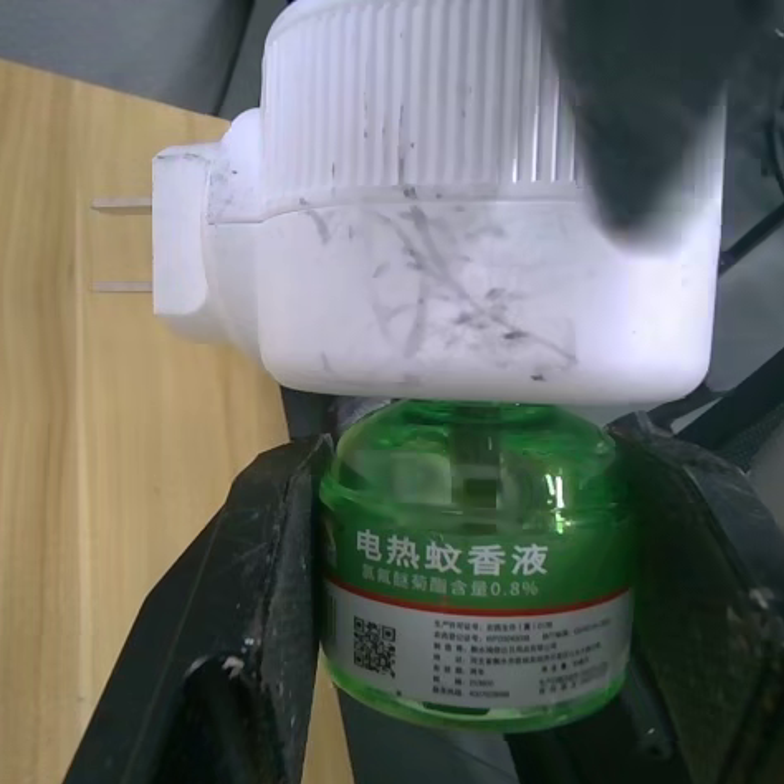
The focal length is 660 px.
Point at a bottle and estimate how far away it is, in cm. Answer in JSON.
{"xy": [477, 530], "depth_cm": 7.0}
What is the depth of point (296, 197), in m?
0.070
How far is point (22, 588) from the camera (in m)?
0.258
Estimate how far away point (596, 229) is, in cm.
6.4
